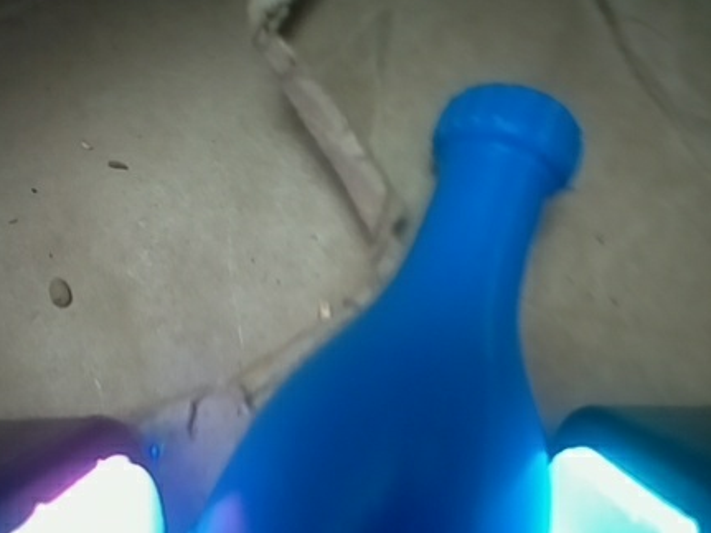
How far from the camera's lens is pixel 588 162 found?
0.081 metres

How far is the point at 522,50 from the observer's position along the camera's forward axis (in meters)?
0.080

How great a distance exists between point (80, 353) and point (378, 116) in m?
0.049

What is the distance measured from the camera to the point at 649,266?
0.079m

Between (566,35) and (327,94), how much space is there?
39 millimetres

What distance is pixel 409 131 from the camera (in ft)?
0.245

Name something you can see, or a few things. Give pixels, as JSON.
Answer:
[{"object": "blue bottle", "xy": [413, 426]}]

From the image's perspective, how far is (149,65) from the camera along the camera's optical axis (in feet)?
0.246

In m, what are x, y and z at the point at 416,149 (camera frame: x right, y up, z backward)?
(0.008, 0.016, -0.075)

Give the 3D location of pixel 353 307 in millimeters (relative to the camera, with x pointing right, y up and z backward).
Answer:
(0, -5, -72)

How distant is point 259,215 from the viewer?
0.240ft

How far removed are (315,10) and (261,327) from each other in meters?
0.043

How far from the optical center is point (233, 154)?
0.244 feet

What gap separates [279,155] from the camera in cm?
7.5

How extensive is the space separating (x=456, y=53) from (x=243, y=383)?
0.054 meters
